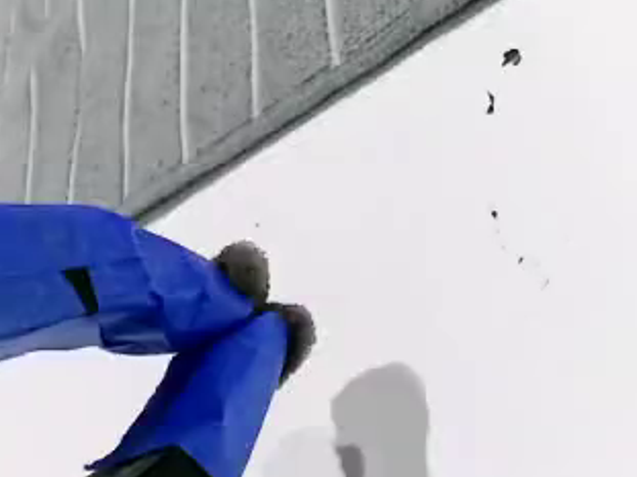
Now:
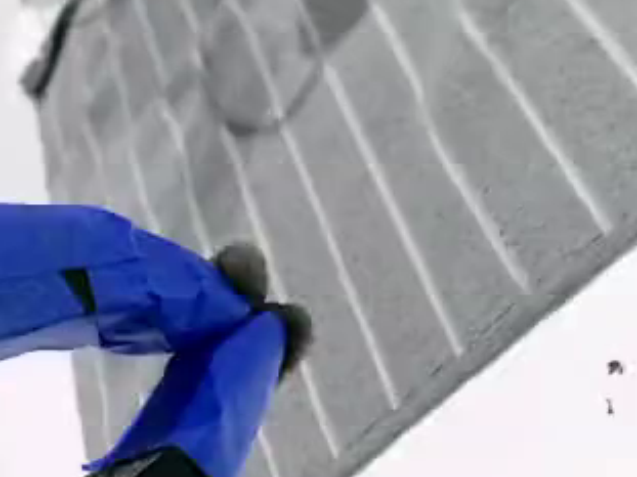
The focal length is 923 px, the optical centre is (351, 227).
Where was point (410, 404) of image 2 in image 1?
[269, 116]
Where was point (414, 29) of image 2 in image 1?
out of view
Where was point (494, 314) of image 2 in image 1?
[384, 21]
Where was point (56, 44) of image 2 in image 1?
out of view
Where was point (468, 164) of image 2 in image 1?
out of view
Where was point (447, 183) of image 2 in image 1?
out of view
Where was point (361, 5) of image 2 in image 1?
out of view
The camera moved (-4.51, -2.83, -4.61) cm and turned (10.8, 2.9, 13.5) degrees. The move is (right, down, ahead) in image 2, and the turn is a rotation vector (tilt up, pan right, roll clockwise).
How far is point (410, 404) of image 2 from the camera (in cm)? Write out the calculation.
Match in image 1: (269, 116)
Lens distortion: small
With the camera's turn undone = (269, 116) rotated by (-10.8, -2.9, -13.5) degrees = (219, 317)
Parallax in x = 219 - 410 = -191 px
Pixels from centre = 219 - 351 = -132 px
Depth = (focal length * move right - pixels from centre * move ahead) / parallax = (923 * (-4.51) - (-132) * (-4.61)) / (-191) = (-4162.73 - 608.52) / (-191) = -4771.25 / (-191) = 25.0 cm
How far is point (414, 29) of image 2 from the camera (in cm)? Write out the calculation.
Match in image 1: out of view, so can't triangulate
Estimated depth ~ 28.7 cm
